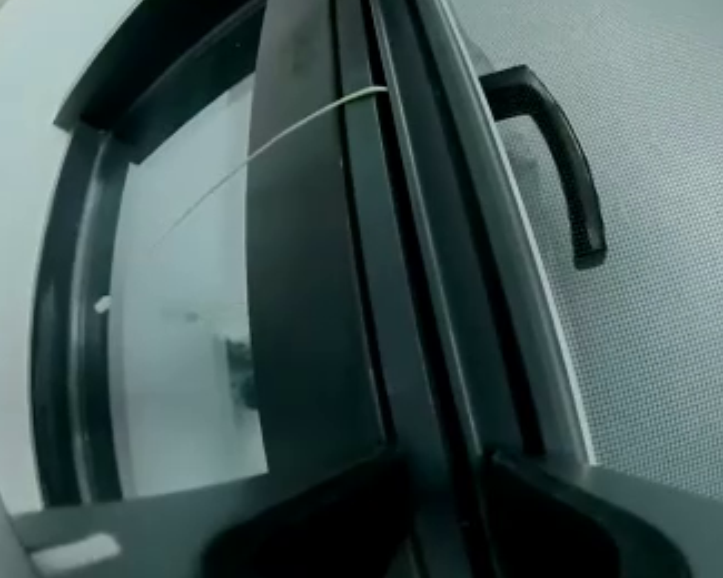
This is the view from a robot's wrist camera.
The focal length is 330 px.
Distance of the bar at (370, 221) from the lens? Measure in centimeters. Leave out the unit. 11.5
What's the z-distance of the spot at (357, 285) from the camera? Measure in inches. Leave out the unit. 4.5
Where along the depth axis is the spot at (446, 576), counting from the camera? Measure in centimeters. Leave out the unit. 8.6
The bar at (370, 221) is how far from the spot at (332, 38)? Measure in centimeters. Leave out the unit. 10.3
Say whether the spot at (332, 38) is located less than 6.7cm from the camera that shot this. nope
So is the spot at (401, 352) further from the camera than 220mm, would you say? nope
